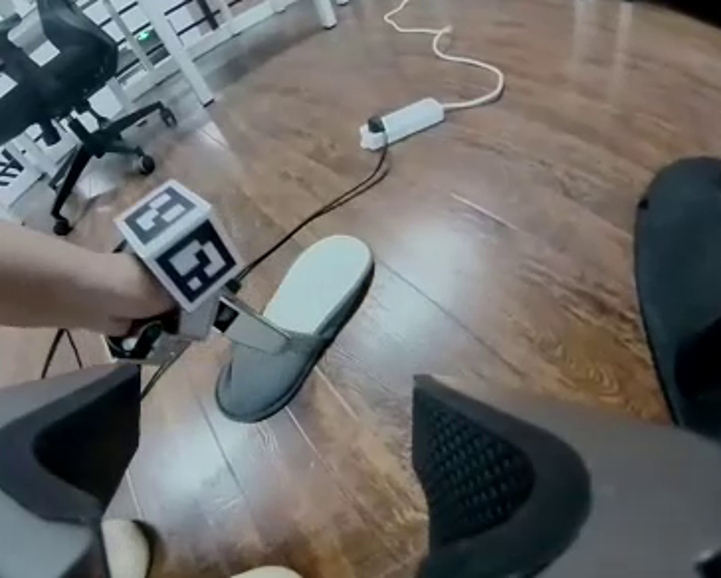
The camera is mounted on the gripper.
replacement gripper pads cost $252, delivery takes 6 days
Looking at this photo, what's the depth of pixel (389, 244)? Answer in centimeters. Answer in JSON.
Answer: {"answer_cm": 50}
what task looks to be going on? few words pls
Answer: handling or picking up slippers
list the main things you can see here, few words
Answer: slipper, power strip, office chair, marker cube, cables, wood floor
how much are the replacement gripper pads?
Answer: The replacement gripper pads cost $252.
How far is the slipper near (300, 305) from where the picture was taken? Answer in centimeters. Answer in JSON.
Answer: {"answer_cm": 44}
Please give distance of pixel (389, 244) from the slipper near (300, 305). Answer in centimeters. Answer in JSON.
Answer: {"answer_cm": 18}
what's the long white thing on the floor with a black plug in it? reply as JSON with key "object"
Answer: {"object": "power strip"}
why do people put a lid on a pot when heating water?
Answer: A lid traps heat and steam so the water boils faster.
